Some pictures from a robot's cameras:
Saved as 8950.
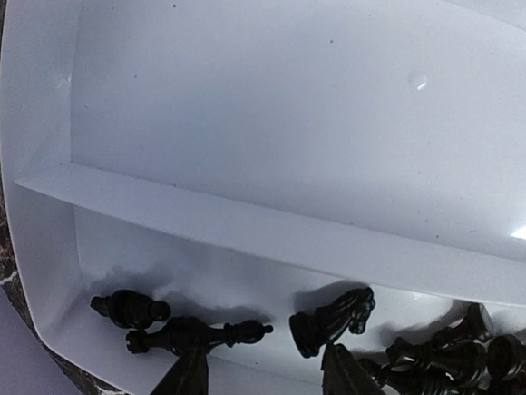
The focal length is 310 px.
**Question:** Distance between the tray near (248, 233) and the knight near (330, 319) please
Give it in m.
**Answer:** 0.047 metres

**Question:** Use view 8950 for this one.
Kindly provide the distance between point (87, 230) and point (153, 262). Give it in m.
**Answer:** 0.038 metres

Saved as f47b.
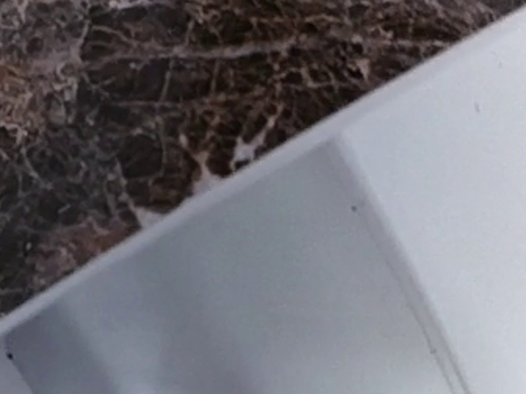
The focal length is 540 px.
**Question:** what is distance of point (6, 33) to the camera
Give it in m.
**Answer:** 0.093 metres

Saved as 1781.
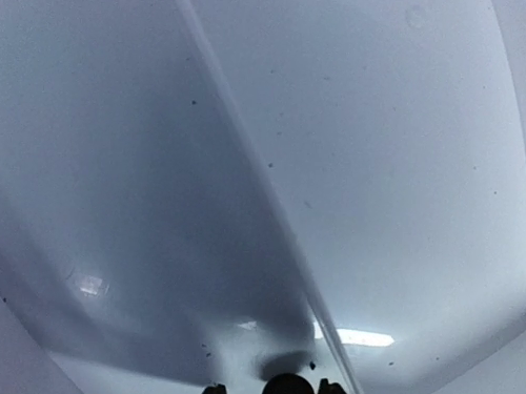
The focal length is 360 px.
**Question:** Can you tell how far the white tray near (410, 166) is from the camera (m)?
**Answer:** 0.086 metres

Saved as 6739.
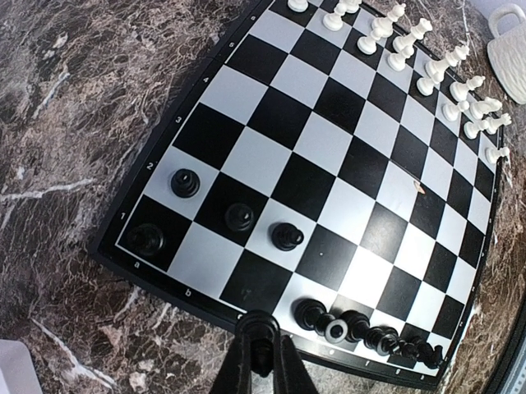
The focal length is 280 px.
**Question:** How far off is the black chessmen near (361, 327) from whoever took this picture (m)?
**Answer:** 0.147 metres

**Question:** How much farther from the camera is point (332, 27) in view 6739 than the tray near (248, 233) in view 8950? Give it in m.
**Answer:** 0.097 metres

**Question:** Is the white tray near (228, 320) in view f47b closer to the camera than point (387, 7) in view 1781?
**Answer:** No

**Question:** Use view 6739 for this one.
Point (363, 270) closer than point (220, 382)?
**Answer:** No

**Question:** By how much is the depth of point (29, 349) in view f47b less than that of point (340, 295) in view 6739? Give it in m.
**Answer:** 0.059 metres

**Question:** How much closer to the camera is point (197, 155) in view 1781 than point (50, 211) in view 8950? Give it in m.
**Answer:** 0.034 metres

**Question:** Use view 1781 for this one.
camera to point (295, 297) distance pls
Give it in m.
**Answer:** 0.092 metres

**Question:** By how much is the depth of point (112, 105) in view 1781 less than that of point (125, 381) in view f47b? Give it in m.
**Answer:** 0.028 metres

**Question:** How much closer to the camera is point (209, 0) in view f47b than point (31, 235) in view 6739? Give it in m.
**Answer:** 0.053 metres

